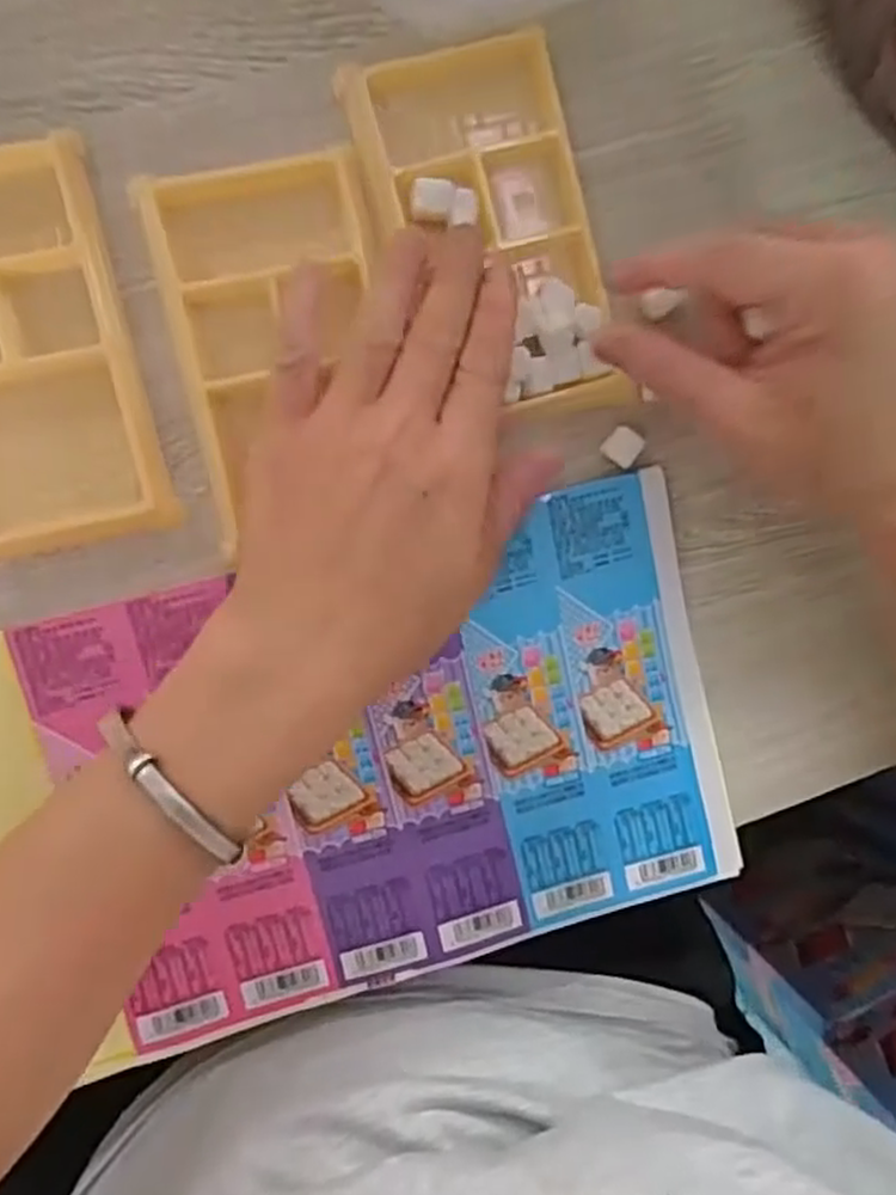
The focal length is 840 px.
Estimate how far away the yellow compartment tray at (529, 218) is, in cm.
30.9
